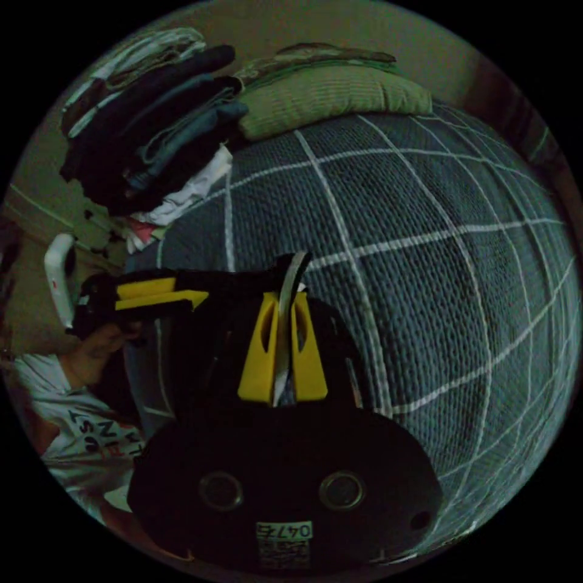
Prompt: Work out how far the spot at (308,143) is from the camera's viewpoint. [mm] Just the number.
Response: 282

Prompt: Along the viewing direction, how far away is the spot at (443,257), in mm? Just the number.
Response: 183

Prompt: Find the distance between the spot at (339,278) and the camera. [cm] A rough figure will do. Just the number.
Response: 21

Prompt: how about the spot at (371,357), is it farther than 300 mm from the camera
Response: No

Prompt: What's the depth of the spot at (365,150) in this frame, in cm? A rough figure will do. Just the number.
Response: 25

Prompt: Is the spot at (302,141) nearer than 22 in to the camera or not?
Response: Yes

